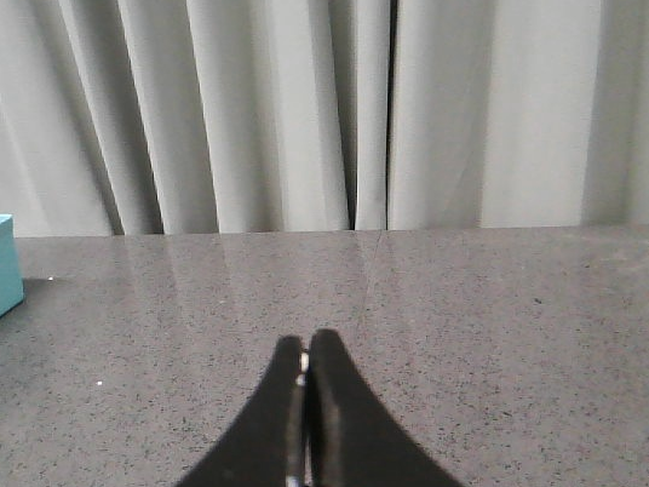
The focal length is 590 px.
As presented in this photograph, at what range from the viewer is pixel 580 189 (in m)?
0.717

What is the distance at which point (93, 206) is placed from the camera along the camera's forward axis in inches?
33.88

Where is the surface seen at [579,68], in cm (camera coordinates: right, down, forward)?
(27.9, -19.2, 66.1)

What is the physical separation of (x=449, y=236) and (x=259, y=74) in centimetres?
31.5

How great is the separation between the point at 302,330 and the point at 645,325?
30.0 centimetres

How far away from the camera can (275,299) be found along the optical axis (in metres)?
0.634

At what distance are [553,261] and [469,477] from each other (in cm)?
33.4

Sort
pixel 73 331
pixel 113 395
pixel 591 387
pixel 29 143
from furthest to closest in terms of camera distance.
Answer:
pixel 29 143 → pixel 73 331 → pixel 113 395 → pixel 591 387

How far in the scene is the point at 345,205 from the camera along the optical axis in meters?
0.799

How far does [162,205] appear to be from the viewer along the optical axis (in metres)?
0.839

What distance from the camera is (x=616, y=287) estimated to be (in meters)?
0.592

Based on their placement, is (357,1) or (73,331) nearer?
(73,331)

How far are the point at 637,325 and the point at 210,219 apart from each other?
0.558 m

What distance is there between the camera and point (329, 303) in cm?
61.5

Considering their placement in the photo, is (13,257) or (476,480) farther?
(13,257)

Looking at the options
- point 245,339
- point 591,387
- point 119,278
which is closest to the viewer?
point 591,387

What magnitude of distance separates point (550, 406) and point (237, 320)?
0.973ft

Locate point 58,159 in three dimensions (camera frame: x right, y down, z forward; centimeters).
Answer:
(-37.4, -11.8, 82.7)

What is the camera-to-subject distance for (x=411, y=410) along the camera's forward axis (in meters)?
0.454

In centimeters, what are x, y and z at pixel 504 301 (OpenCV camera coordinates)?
(17.3, 5.5, 58.7)

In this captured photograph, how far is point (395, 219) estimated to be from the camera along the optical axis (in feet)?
2.568

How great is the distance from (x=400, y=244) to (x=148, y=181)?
1.248ft

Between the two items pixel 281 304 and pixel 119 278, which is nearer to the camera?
pixel 281 304
